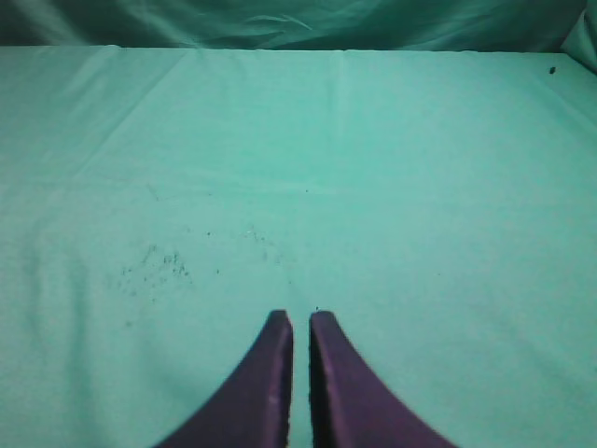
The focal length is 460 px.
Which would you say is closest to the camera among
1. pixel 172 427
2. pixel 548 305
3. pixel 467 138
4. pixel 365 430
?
pixel 365 430

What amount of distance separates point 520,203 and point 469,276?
9.9cm

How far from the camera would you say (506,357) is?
263mm

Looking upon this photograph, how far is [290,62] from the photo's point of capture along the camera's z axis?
63.1 centimetres

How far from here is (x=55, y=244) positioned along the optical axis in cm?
35.7

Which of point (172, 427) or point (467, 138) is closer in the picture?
point (172, 427)

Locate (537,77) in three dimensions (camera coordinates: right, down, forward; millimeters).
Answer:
(284, -156, 554)

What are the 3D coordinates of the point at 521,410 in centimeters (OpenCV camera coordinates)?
(11.5, 10.5, 23.9)

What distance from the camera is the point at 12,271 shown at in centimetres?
33.6

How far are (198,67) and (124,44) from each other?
201 mm

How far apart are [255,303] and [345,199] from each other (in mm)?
128

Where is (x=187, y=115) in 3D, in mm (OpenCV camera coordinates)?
(-129, -105, 523)

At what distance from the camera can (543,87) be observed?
0.53m

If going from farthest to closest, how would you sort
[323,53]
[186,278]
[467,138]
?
[323,53] > [467,138] > [186,278]

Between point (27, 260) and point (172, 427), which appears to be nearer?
point (172, 427)

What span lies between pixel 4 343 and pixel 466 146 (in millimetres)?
403

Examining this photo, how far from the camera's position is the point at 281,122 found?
1.629 ft

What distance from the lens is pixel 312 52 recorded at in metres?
0.65

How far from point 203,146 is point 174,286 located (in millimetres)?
189

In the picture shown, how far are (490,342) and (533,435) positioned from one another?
0.06 metres

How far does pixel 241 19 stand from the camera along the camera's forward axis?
70.2 cm

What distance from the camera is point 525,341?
0.27m

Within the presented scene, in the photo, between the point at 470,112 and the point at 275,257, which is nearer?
the point at 275,257
